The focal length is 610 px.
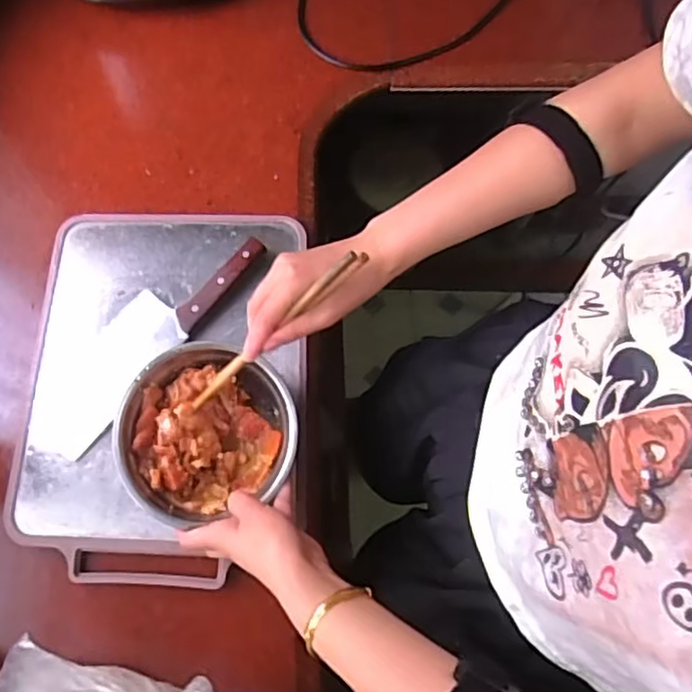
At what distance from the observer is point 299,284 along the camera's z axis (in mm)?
465

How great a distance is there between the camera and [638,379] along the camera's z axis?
0.945 feet

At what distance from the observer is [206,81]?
749 millimetres

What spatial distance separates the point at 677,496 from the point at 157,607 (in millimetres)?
470

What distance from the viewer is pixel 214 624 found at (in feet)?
1.948

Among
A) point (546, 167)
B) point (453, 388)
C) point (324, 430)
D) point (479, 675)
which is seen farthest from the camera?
point (324, 430)

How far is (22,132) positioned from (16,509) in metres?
0.464

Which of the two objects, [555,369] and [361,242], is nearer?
[555,369]

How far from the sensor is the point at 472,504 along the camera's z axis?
0.461 meters

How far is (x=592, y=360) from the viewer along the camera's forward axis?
1.034ft

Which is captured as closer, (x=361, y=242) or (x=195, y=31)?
(x=361, y=242)

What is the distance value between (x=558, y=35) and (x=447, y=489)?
722mm

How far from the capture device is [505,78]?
807mm

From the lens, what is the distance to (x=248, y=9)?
2.534 feet

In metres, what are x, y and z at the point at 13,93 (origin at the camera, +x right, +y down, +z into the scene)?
(-0.445, -0.336, 0.727)

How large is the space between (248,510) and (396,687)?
166 mm

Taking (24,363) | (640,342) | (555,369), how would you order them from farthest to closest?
(24,363), (555,369), (640,342)

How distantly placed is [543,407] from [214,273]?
40.2cm

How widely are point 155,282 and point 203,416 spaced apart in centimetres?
17.6

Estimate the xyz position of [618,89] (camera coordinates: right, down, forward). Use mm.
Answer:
(186, -182, 439)

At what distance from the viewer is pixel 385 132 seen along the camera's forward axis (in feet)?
3.984

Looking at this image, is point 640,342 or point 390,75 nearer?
point 640,342

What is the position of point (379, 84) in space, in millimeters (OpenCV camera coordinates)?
(41, -347, 782)
